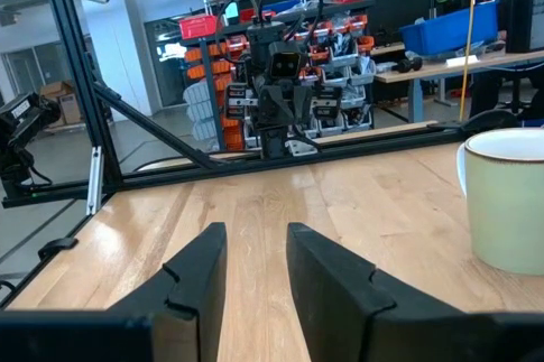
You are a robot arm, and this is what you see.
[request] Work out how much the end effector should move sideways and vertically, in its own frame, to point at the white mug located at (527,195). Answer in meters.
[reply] Shift 0.250 m to the right and 0.068 m down.
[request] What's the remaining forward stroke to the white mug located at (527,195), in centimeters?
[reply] About 18.3 cm, forward only.
